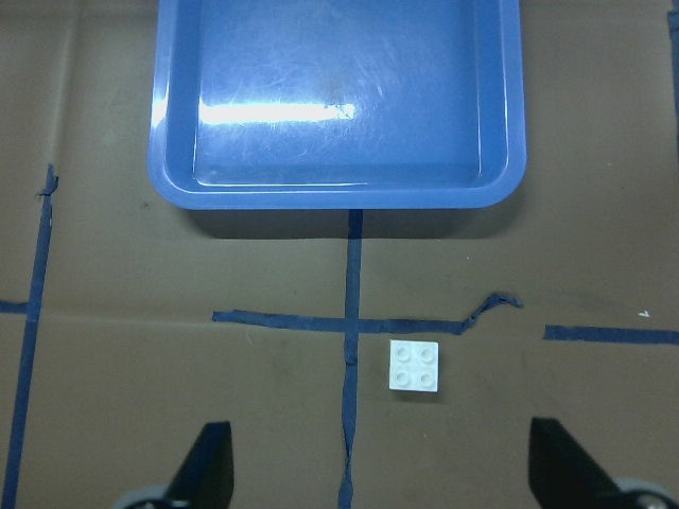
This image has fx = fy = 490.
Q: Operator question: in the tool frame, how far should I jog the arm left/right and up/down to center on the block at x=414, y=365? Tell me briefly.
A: Shift 3.5 centimeters to the right and 3.0 centimeters down.
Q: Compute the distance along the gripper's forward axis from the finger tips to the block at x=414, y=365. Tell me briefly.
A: About 16.3 centimeters.
